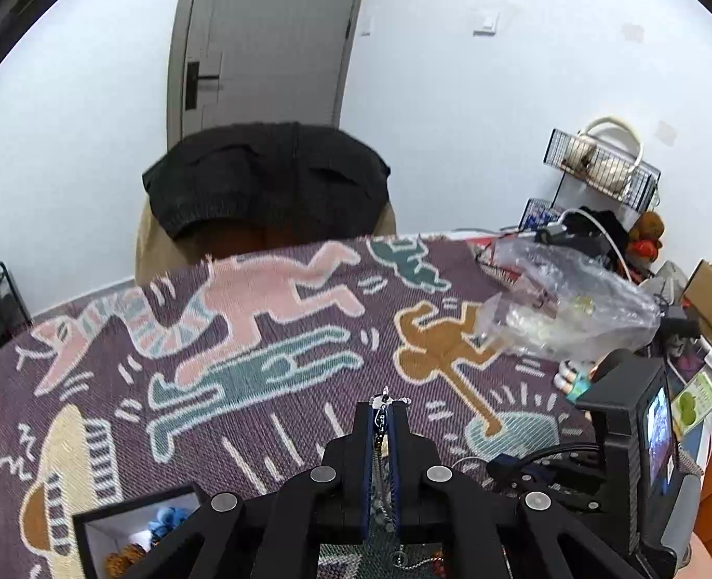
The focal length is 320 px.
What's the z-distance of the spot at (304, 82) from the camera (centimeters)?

134.0 cm

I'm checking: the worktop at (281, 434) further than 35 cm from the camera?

no

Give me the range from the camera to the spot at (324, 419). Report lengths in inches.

10.1 in

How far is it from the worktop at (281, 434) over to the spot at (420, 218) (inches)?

44.1 in

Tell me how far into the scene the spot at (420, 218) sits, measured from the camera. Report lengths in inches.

48.7 in

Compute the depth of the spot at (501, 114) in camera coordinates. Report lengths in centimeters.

81.0 cm

